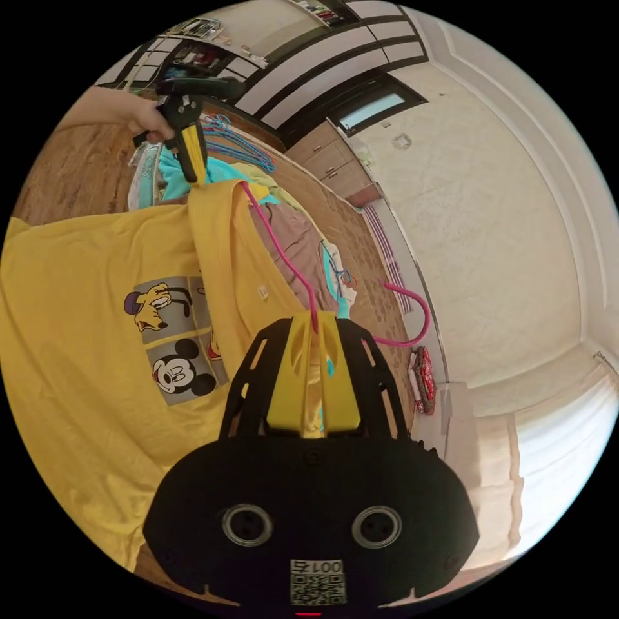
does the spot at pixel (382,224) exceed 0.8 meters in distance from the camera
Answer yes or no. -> yes
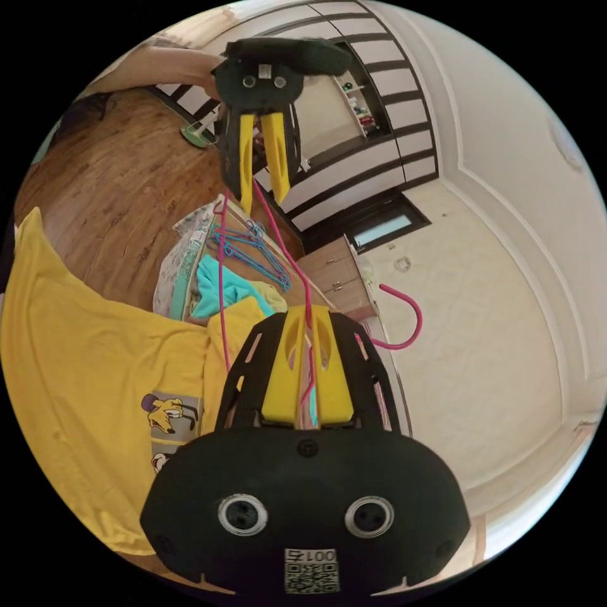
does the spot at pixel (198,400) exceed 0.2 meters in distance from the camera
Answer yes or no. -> yes
